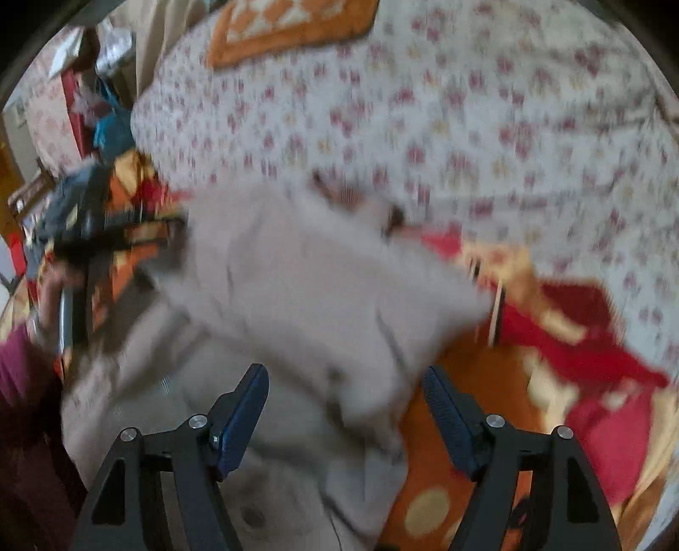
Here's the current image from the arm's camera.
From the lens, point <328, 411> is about 18.7 cm away.
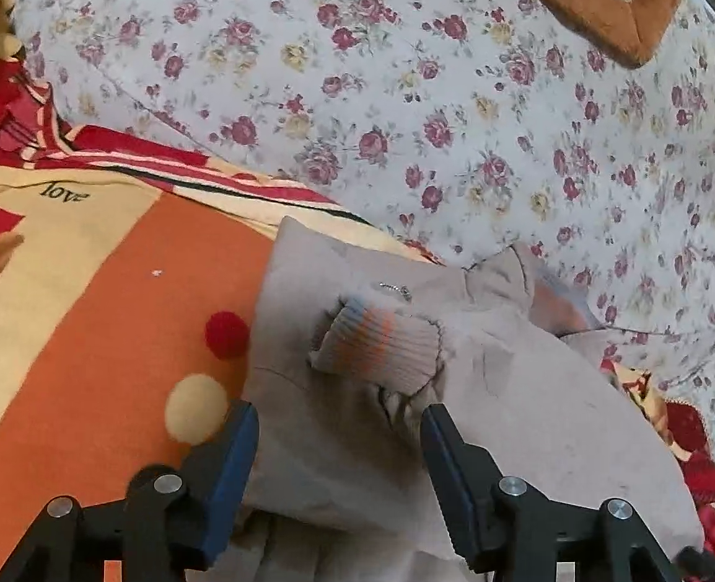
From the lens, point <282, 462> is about 14.8 cm away.
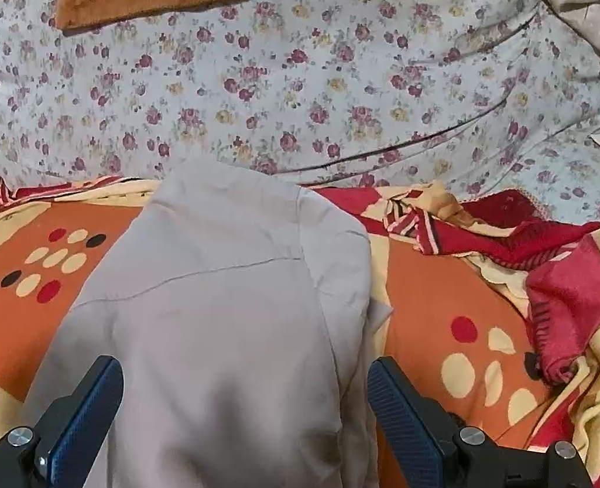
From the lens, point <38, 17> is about 48.6 cm away.
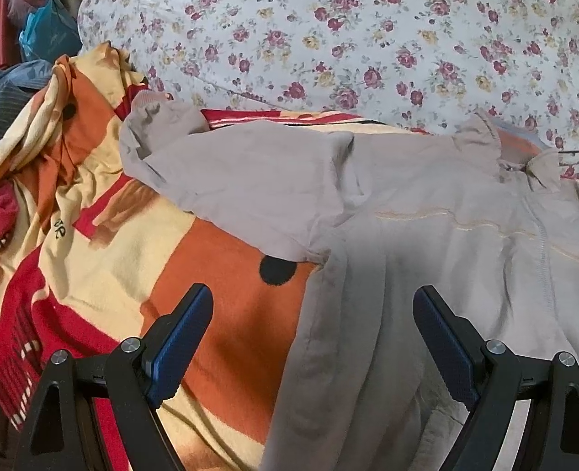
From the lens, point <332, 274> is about 17.7 cm away.
